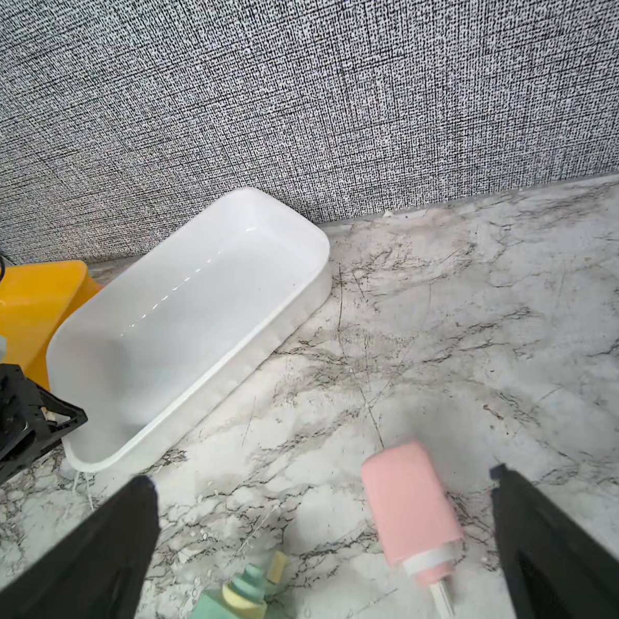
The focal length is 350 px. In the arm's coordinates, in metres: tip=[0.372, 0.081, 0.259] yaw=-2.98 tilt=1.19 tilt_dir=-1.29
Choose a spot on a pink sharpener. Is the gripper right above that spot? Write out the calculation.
Pink sharpener: pixel (420, 534)
Where the gripper would land: (398, 566)
Gap right in the image ≈ 0.017 m
Gap up in the image ≈ 0.016 m
Image right, in the arm's axes = (cos(yaw), sin(yaw)) = (cos(-2.98), sin(-2.98)) = (-0.987, -0.161)
Image up, in the arm's axes = (-sin(yaw), cos(yaw)) = (0.161, -0.987)
Move = gap right × image right + gap up × image up = 0.017 × (-0.987, -0.161) + 0.016 × (0.161, -0.987) = (-0.014, -0.019) m
Goal = tip + move = (0.372, 0.081) + (-0.014, -0.019) = (0.358, 0.062) m
Length of the move = √((-0.014)² + (-0.019)²) = 0.024 m
Lined up (within 0.02 m)? 0.024 ≥ 0.02, so no
